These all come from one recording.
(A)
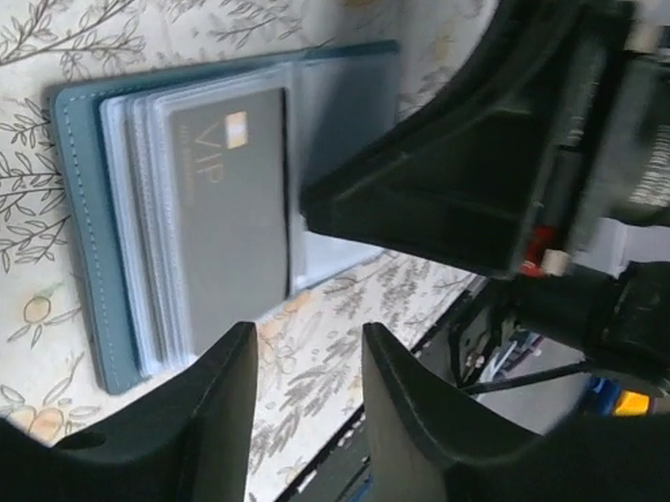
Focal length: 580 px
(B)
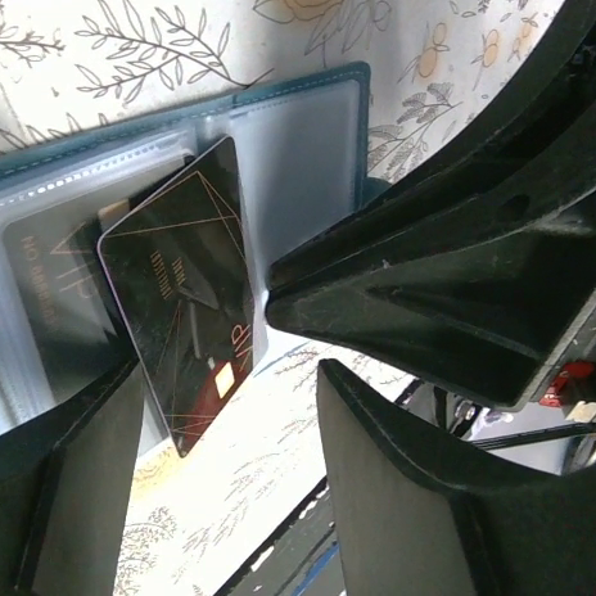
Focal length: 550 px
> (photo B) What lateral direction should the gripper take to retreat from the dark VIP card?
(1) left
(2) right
2
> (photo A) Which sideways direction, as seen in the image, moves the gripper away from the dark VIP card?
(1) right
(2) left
1
